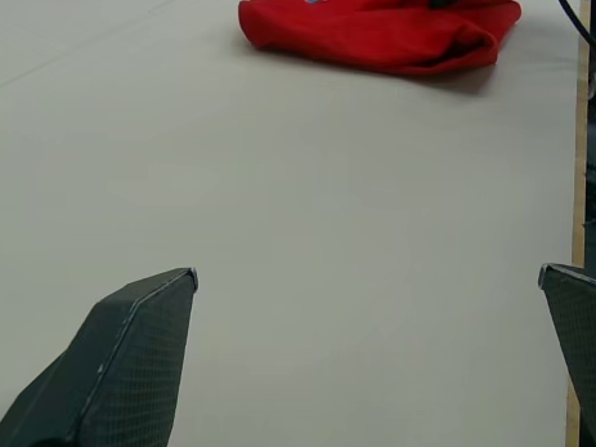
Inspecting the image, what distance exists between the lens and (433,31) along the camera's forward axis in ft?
1.370

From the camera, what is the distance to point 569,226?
11.41 inches

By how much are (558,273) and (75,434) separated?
8.3 centimetres

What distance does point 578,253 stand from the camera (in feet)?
0.893

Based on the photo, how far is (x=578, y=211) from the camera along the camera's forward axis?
11.87 inches

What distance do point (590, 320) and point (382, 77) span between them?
1.182ft

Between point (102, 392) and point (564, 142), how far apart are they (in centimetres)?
37.4

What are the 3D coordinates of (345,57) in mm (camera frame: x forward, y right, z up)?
(411, 39, 134)

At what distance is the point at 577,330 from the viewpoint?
0.085m

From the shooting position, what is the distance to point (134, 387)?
68 mm

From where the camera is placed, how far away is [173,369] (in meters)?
0.084

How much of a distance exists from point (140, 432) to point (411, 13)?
459mm

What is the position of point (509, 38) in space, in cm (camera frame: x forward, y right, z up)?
(50.0, 21.0, 18.4)

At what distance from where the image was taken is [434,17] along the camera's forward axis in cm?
44.6

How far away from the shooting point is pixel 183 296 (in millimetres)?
95

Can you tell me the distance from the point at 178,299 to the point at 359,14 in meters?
0.425

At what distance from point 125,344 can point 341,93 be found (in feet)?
1.135

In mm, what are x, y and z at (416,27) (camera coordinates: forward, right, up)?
(434, 101, 167)
